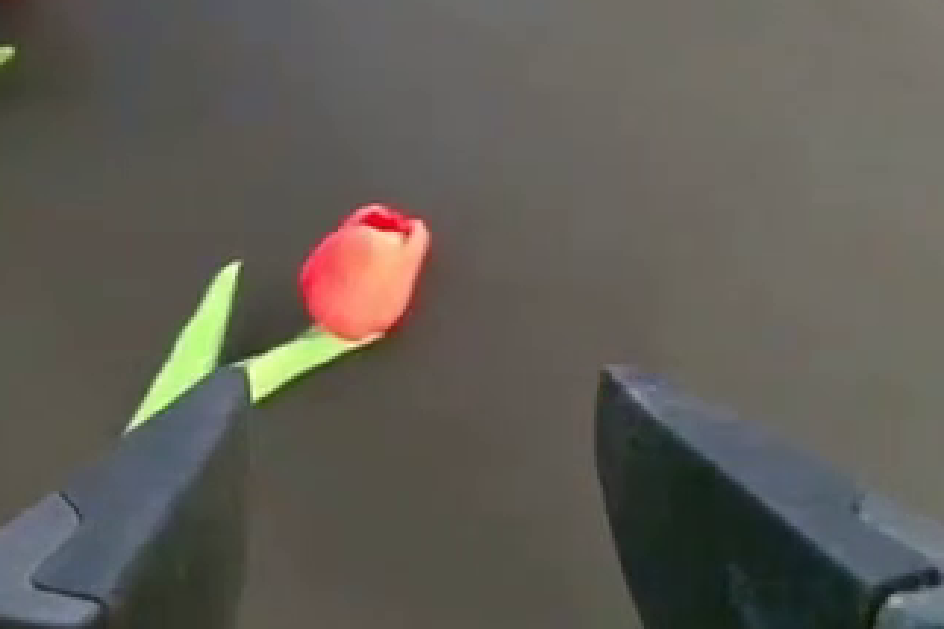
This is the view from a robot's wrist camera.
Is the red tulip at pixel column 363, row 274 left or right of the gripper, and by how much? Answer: Left by 0.009 metres
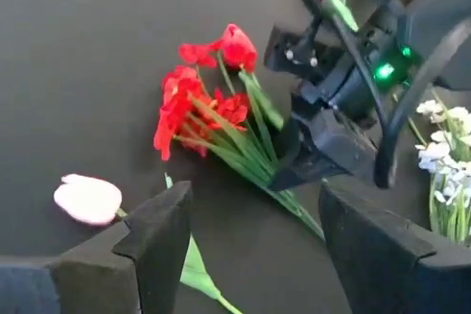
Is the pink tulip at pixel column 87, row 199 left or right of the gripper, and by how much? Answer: Left by 0.116 metres
